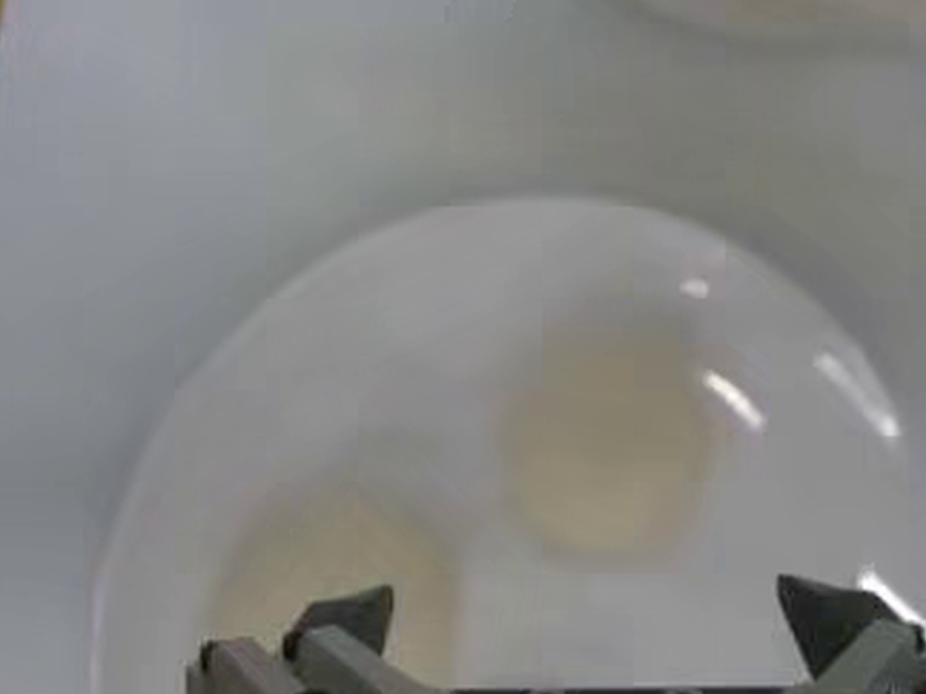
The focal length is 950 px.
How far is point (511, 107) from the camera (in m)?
0.356
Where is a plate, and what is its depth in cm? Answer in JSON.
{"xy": [546, 420], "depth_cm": 35.0}
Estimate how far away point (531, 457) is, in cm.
34.9
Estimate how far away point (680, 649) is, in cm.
36.5
